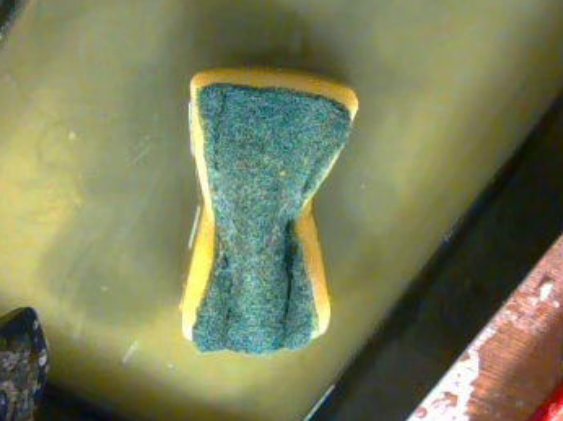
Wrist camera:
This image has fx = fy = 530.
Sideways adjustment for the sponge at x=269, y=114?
0.5 inches left

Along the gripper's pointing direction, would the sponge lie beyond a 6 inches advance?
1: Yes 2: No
2: No

